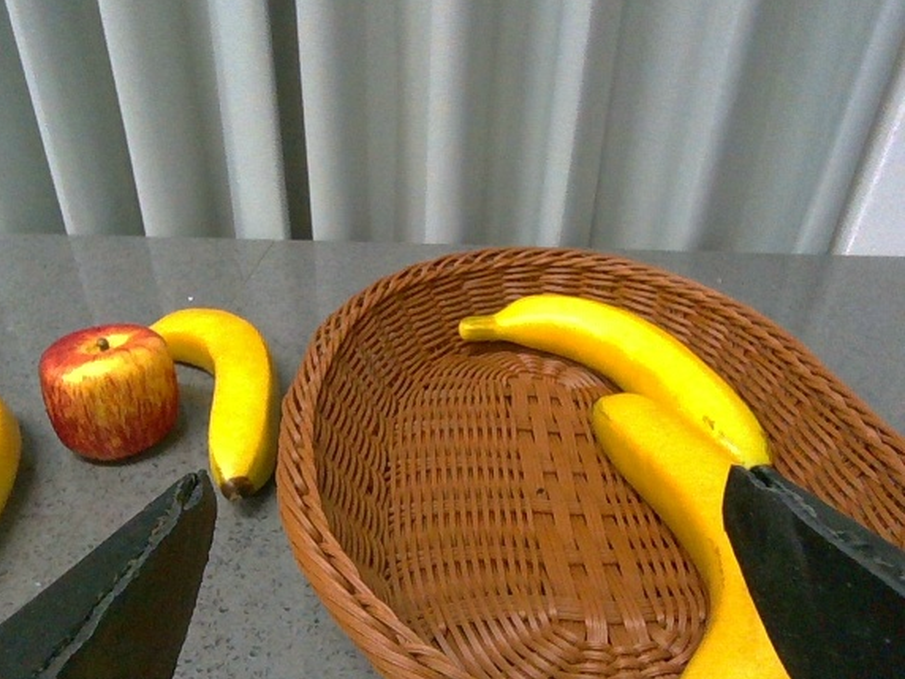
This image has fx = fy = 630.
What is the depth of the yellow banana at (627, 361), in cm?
36.5
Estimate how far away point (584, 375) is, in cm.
39.1
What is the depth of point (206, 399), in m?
0.39
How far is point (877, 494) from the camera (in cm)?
25.1
